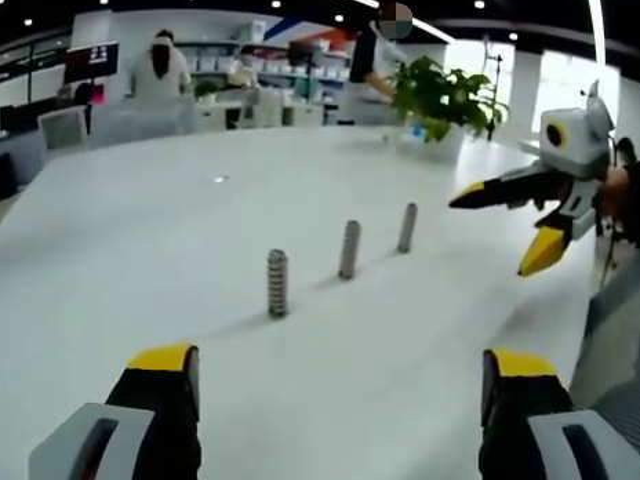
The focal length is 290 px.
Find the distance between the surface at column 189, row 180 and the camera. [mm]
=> Around 525 millimeters
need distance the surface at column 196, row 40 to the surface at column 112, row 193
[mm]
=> Around 4665 millimeters
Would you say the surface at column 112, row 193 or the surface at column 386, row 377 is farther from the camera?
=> The surface at column 112, row 193
